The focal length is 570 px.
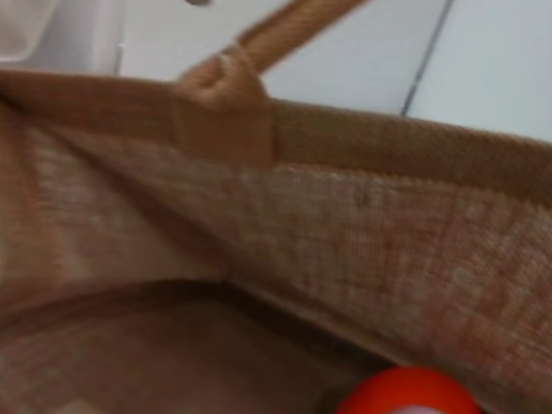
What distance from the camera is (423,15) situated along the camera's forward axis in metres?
0.71

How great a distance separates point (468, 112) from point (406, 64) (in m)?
0.12

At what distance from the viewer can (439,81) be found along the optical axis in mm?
726

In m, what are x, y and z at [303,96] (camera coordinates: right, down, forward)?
(0.036, -0.146, 0.754)

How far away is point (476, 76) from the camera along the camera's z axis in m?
0.66

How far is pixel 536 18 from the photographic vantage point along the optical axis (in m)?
0.56

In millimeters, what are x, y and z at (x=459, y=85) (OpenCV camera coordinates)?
(222, -147, 686)

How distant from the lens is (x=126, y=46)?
68.8 cm

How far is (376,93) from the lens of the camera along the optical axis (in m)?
0.77

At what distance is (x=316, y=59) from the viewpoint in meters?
0.72

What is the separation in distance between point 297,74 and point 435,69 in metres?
0.18

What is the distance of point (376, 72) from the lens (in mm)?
750

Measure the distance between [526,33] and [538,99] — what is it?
2.82 inches

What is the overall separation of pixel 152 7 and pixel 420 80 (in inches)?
14.03
